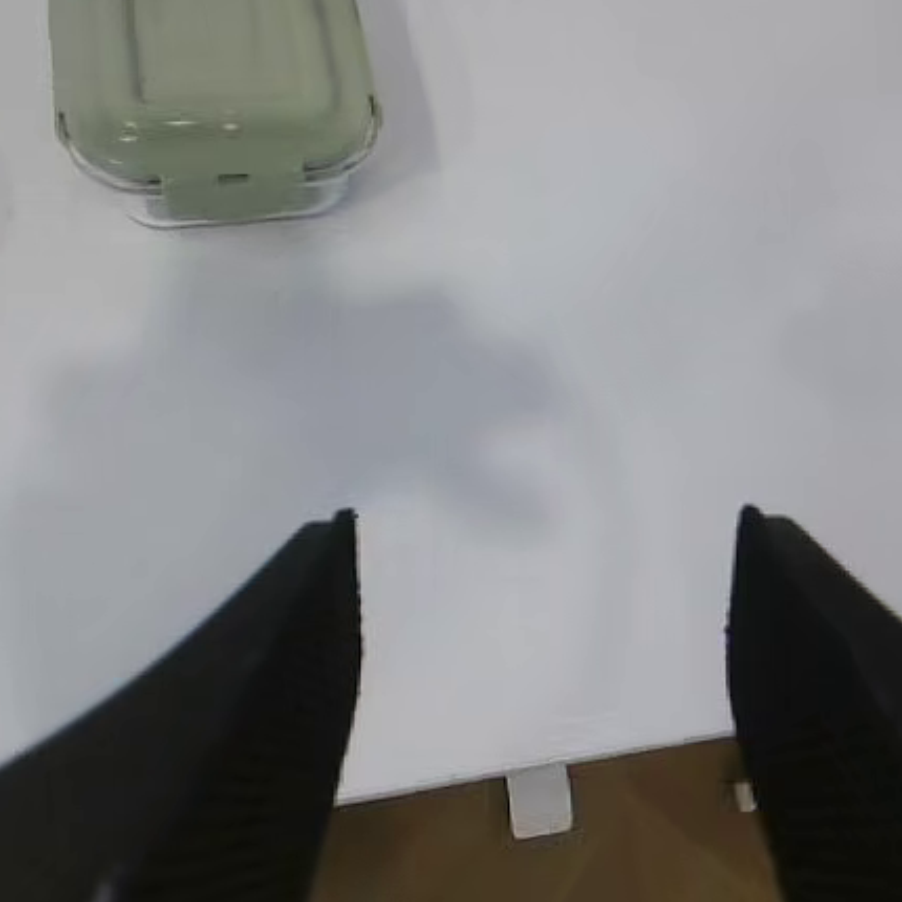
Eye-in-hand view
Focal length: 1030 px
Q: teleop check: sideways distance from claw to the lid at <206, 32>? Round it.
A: left 4 inches
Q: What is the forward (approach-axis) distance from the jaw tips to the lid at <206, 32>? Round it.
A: 11 inches
